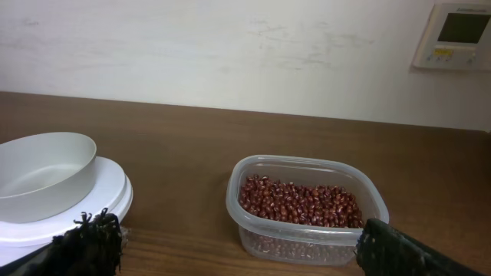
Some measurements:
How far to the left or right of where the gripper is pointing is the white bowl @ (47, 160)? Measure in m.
Around 0.251 m left.
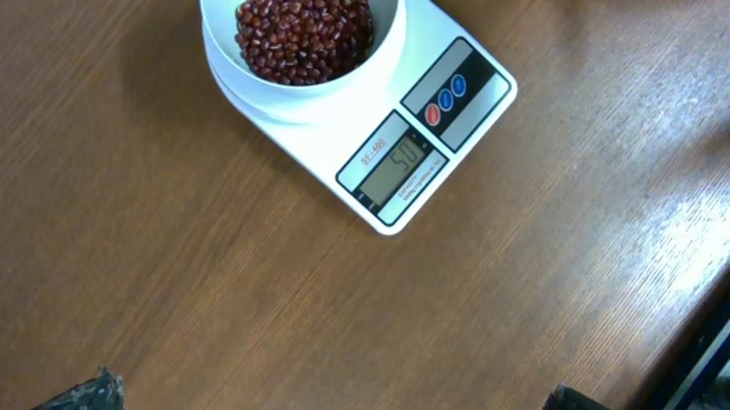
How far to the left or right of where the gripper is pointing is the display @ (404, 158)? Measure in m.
Around 0.047 m right.
